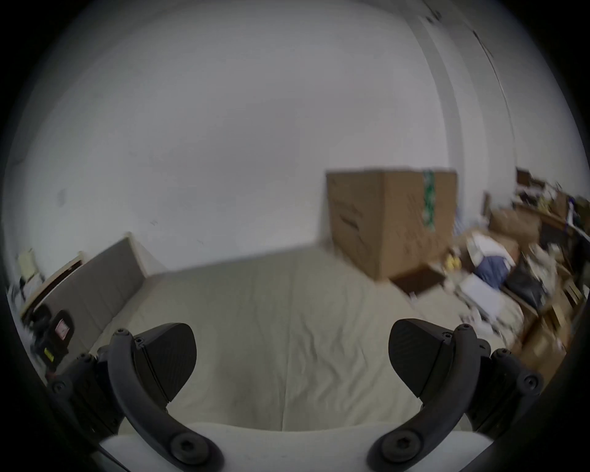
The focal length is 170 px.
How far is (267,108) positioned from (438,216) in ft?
3.766

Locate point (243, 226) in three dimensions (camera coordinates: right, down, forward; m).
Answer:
(-0.344, -0.064, 1.140)

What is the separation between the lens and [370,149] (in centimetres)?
110.9

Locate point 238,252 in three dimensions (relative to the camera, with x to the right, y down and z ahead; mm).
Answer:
(-390, 113, 1170)

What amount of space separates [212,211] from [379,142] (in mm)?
1304

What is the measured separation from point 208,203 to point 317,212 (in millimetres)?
742

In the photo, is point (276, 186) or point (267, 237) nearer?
point (276, 186)

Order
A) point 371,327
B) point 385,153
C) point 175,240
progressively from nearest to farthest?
point 371,327, point 175,240, point 385,153

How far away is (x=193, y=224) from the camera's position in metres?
1.057

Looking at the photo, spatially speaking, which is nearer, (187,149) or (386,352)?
(386,352)

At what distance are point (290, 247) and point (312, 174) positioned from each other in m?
0.503

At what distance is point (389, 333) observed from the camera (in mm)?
438

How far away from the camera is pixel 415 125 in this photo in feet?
3.577

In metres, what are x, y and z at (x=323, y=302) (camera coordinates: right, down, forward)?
(0.107, 0.248, 0.625)

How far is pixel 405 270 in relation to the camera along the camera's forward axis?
695 mm

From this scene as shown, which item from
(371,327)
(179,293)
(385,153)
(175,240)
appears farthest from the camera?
(385,153)

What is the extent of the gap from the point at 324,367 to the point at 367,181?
0.689 metres

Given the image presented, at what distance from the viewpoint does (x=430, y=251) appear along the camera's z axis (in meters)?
0.735

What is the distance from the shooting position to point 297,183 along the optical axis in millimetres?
1111

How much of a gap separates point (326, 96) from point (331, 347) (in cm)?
136.3

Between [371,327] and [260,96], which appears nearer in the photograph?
[371,327]

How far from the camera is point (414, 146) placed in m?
1.161

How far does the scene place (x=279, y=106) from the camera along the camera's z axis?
35.59 inches
